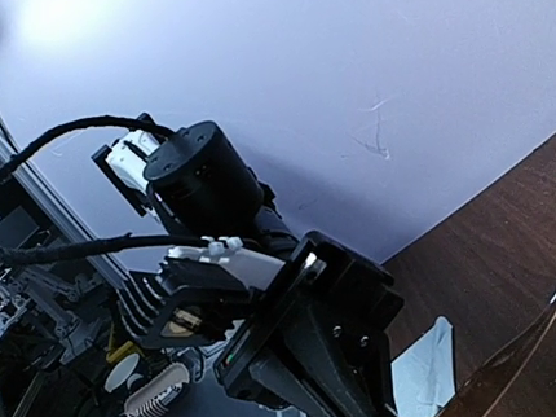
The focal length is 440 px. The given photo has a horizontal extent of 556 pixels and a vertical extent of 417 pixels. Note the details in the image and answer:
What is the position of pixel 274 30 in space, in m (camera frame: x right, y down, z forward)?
(-0.002, -0.279, 0.654)

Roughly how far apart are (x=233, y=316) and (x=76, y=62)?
61.4 cm

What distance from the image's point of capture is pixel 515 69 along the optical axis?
2.286 feet

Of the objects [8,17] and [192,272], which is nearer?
[192,272]

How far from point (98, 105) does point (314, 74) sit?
1.162 ft

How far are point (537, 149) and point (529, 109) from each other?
9.4cm

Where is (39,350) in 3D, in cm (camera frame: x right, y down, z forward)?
(-216.7, 129.0, 344.9)

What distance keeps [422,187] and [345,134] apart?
17.0 cm

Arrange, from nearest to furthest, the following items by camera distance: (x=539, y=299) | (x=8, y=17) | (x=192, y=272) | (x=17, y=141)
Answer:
(x=192, y=272) → (x=539, y=299) → (x=8, y=17) → (x=17, y=141)

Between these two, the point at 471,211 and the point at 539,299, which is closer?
the point at 539,299

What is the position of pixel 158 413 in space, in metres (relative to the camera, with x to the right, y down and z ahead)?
(-0.215, 0.376, 0.722)

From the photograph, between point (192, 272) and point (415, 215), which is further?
point (415, 215)

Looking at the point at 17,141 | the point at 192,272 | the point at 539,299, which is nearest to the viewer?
the point at 192,272

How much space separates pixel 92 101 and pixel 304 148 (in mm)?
359

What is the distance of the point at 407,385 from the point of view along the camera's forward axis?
0.480m

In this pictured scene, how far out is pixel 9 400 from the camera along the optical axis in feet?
9.889

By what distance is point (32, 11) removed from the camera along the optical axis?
1.971 ft

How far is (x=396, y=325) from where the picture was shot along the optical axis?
582 millimetres

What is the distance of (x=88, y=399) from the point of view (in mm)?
2918

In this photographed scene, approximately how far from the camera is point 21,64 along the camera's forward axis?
62.8 centimetres

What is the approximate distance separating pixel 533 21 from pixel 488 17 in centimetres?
10.3

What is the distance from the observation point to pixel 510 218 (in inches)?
23.48

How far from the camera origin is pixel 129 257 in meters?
0.768
